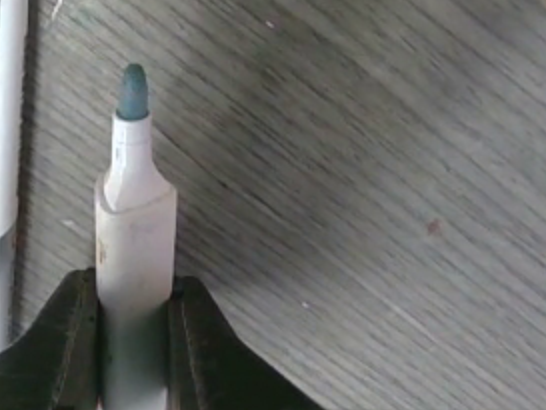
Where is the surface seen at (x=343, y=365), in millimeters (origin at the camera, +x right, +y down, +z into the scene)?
(14, 32, 163)

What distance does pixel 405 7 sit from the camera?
0.131 metres

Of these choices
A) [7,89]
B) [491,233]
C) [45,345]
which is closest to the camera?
[45,345]

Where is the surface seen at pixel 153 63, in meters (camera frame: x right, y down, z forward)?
(-0.021, -0.025, 0.134)

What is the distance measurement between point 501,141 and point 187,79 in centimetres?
5.5

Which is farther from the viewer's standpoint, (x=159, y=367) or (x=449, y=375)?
(x=449, y=375)

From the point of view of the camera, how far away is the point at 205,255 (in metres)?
0.151

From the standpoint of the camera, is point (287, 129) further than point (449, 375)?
No

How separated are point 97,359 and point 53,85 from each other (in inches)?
1.92

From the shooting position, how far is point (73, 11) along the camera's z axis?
12.9 centimetres

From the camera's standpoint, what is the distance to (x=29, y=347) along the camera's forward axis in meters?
0.101

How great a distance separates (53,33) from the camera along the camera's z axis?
0.131 metres

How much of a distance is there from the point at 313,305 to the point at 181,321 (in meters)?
0.047

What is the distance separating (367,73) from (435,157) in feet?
0.065

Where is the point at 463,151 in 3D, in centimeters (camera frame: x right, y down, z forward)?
(3.2, -0.9, 14.2)

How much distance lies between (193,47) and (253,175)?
0.026m

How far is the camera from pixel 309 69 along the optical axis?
0.135m

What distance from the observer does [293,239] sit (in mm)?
150

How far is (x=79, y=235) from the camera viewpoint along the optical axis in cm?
14.9

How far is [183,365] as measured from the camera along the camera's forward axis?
0.319 ft

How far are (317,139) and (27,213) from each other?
0.186ft

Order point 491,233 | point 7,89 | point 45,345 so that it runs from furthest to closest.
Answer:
point 491,233 > point 7,89 > point 45,345

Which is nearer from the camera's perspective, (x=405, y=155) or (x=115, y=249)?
(x=115, y=249)
